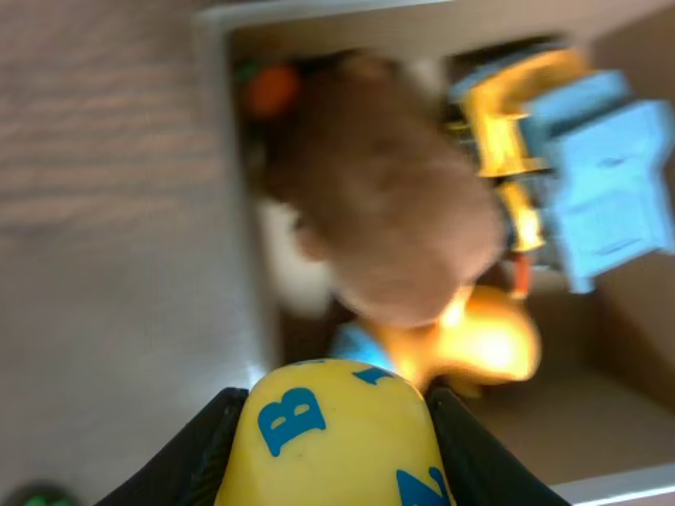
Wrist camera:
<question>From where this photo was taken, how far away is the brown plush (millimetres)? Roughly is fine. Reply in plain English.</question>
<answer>It's roughly 165 millimetres from the lens.</answer>
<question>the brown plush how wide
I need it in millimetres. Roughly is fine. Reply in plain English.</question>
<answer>Somewhere near 97 millimetres.</answer>
